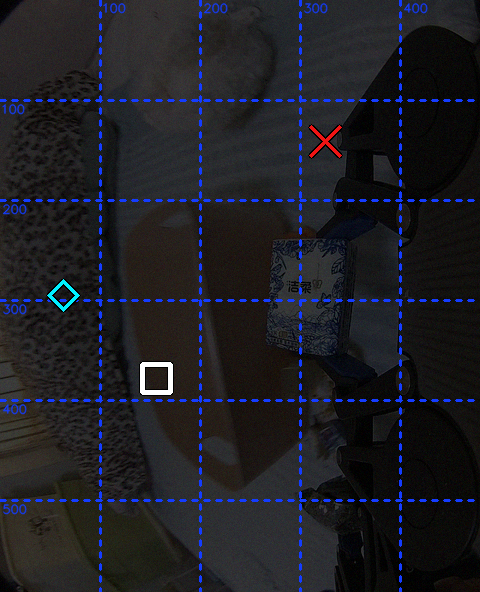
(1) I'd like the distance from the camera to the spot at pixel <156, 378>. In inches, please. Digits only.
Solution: 14
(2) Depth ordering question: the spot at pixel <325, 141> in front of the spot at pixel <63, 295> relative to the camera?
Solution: yep
